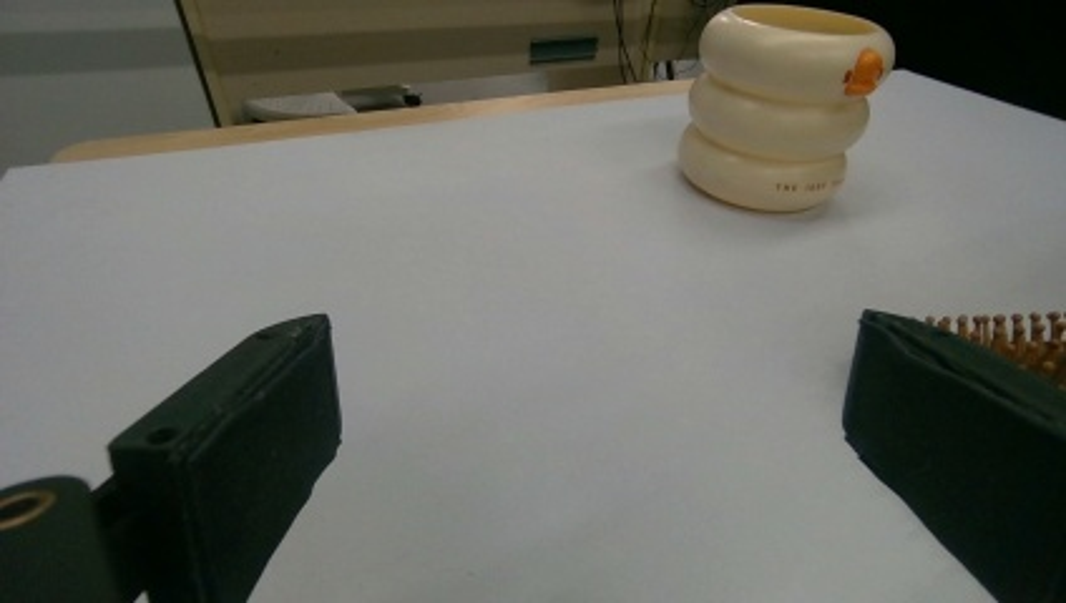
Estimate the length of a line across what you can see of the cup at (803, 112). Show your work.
Physical span ≈ 9.8 cm
Endpoints: (690, 88), (864, 125)
Span in the image = √((864 - 690)² + (125 - 88)²) = 178 px
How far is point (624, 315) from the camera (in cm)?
24.7
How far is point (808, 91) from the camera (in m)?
0.278
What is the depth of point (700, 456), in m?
0.189
